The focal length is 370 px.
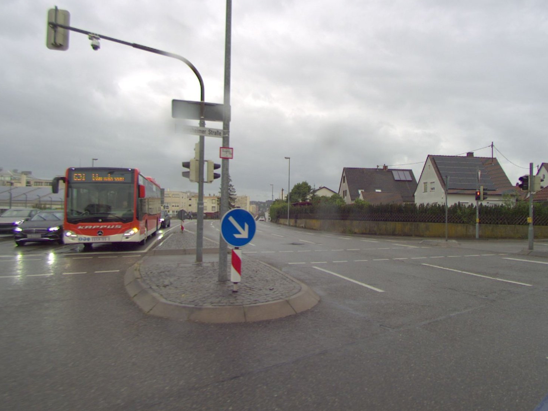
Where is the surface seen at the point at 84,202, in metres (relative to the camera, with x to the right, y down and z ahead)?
(-7.43, -0.12, 14.36)

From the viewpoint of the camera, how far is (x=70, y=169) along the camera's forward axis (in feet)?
42.3

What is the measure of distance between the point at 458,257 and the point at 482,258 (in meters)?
0.60

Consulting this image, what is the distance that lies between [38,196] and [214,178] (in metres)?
32.9

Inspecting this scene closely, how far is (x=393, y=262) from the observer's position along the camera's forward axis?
395 inches

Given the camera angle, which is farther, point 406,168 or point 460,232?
point 406,168

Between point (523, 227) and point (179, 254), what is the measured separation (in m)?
20.7

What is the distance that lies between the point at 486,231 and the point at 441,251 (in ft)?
40.3

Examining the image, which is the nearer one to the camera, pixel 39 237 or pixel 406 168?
pixel 39 237

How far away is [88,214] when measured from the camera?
13.8 m

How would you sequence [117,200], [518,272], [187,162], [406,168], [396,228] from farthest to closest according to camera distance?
1. [406,168]
2. [396,228]
3. [117,200]
4. [187,162]
5. [518,272]

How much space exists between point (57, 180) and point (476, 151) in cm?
4967

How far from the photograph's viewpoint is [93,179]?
13.1 metres

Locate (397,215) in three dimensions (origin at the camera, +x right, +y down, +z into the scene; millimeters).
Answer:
(8728, 683, 26388)

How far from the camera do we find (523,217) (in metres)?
22.3

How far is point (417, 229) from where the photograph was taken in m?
25.1

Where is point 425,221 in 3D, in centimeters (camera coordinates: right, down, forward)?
(1008, 100, 2482)

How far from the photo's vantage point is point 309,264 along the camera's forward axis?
9.49 m

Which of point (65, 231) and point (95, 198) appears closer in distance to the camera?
point (65, 231)

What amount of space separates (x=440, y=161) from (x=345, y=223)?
23697mm

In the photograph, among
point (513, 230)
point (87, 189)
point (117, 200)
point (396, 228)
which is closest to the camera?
point (117, 200)

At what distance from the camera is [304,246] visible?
48.9ft

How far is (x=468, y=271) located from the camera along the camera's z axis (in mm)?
8606
